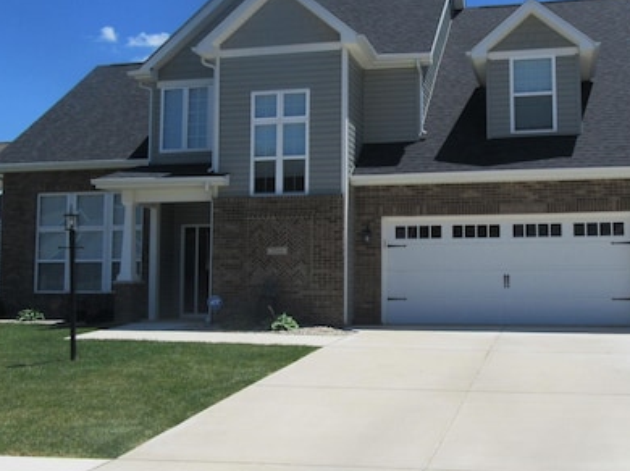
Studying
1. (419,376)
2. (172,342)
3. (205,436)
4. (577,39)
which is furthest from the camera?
(577,39)

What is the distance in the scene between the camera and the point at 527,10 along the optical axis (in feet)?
54.6

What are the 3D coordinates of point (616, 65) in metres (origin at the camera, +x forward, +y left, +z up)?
(18.33, -7.47, 4.24)

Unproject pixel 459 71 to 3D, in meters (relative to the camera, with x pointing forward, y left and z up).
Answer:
(19.66, -3.76, 4.28)

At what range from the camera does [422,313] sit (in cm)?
1653

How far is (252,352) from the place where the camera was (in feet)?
41.3

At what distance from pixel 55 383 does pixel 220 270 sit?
6694mm

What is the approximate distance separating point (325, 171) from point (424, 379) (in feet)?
23.2

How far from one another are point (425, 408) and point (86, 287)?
45.7 ft

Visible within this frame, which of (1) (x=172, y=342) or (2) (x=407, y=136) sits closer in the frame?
(1) (x=172, y=342)

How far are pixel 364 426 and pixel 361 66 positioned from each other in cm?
1131

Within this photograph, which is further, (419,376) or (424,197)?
(424,197)

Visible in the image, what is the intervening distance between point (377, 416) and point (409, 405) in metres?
0.61

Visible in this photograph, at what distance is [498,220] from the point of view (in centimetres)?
1615

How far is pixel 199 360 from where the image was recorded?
1191 centimetres

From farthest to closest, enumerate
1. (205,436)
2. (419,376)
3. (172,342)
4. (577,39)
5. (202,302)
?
(202,302) > (577,39) > (172,342) > (419,376) > (205,436)

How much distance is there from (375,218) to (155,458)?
1039 centimetres

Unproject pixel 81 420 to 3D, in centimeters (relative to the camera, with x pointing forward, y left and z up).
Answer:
(830, 241, -192)

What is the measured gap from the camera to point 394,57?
56.7ft

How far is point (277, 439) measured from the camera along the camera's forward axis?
752cm

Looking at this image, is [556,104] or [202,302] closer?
[556,104]

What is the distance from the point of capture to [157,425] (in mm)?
8146

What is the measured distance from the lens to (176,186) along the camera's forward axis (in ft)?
56.2
